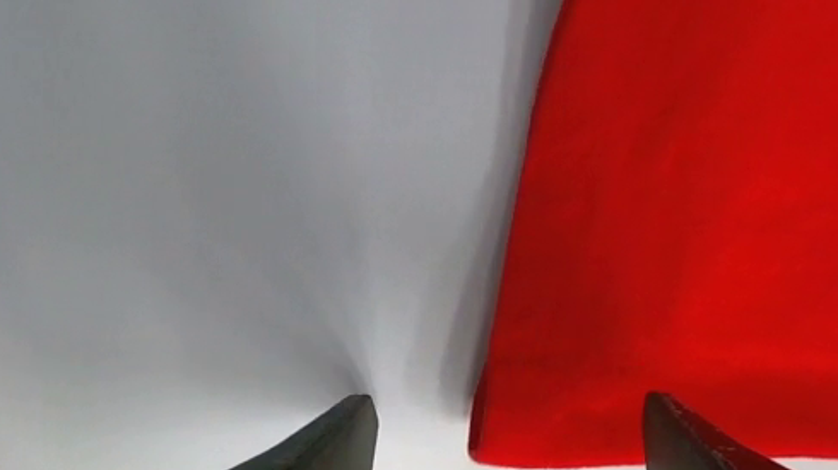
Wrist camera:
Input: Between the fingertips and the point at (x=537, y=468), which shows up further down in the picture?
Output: the point at (x=537, y=468)
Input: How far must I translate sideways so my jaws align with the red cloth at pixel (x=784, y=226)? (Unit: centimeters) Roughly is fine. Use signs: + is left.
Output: -6
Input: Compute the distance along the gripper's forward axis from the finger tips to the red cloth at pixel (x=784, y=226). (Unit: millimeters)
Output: 30
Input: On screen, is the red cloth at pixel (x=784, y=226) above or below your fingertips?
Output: above
